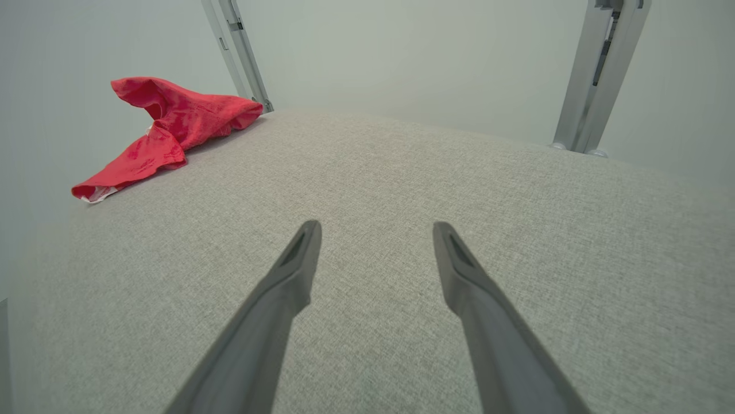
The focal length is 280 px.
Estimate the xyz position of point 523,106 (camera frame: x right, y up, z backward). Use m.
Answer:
(0.308, 0.194, -0.549)

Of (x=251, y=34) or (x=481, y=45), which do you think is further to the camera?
(x=251, y=34)

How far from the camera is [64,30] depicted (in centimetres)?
58.1

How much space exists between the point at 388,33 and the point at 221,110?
1.372 feet

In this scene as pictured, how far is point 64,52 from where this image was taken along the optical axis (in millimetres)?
596

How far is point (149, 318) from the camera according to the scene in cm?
20.1

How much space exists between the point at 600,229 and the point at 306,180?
0.830 feet

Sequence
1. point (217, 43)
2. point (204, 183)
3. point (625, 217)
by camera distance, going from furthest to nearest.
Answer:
1. point (217, 43)
2. point (204, 183)
3. point (625, 217)

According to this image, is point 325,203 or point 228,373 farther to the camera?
point 325,203

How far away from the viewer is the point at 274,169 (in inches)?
12.97

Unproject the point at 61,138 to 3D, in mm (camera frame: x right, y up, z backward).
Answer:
(-746, 163, -654)

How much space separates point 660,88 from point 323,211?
1.800 feet

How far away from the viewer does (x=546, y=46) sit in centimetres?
47.5

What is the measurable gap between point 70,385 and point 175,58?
0.887 metres

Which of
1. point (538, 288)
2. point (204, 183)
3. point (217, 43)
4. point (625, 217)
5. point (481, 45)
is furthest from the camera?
point (217, 43)

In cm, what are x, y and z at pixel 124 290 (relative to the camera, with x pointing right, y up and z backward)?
(-20.0, -7.1, -22.7)

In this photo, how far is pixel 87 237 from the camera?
299 millimetres

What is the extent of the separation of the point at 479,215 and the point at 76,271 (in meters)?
0.376

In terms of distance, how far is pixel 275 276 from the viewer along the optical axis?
0.265 feet

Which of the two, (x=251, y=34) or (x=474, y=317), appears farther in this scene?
(x=251, y=34)

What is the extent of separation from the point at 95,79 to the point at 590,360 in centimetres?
102.0

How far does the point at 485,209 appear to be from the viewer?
0.224 meters

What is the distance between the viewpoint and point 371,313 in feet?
0.560
